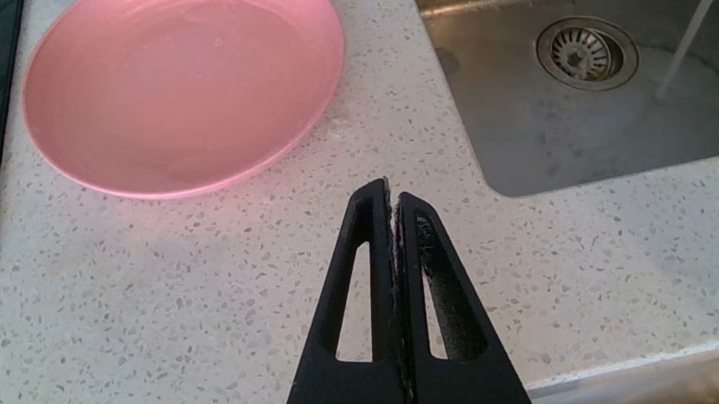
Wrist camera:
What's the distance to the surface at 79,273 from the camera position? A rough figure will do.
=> ~0.29 m.
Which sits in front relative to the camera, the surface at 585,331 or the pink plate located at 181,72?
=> The surface at 585,331.
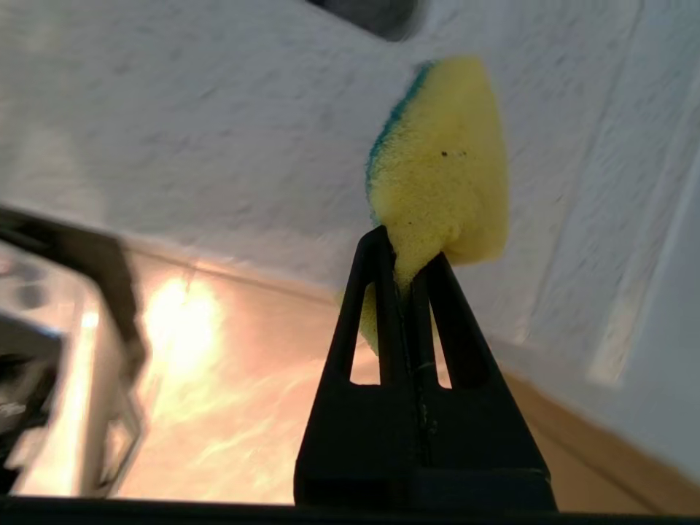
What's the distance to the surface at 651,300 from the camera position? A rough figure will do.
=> ~0.19 m.
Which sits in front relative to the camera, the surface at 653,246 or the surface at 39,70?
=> The surface at 39,70.
